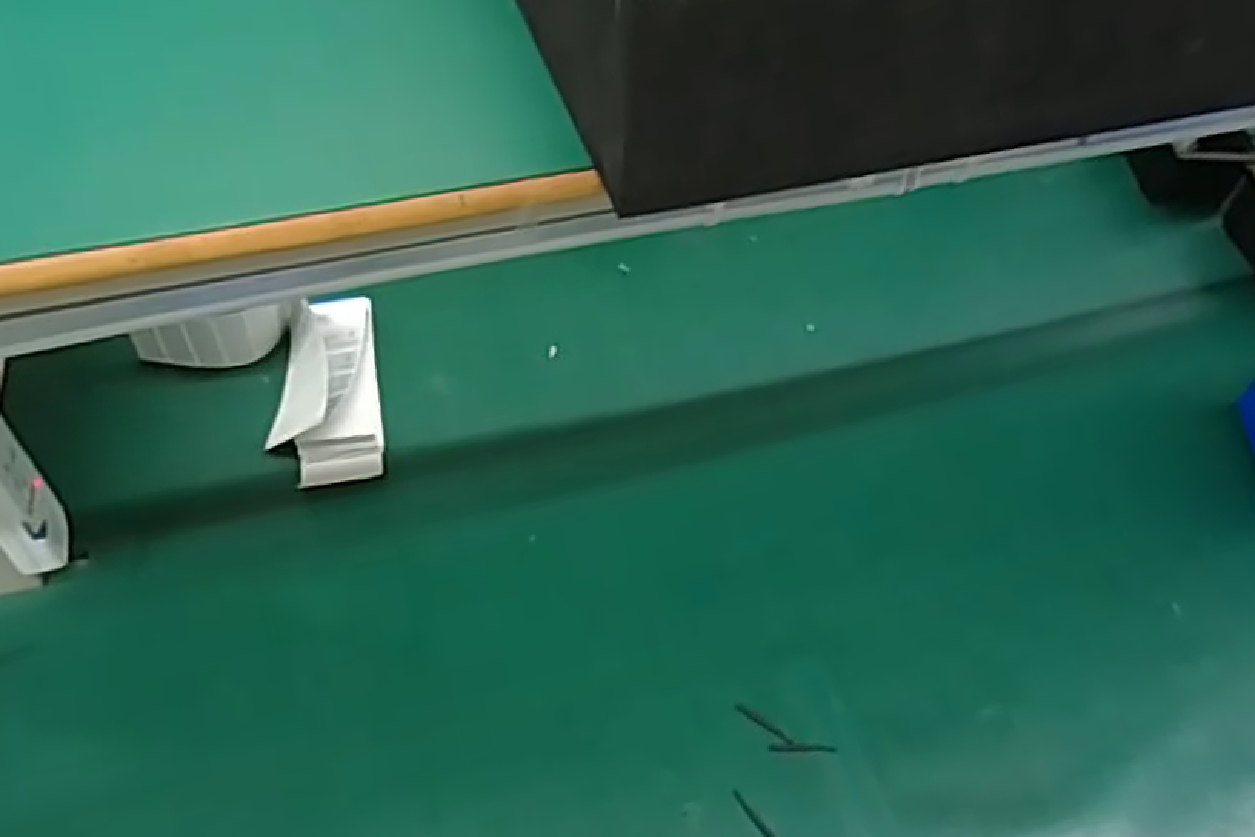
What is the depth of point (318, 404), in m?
0.916
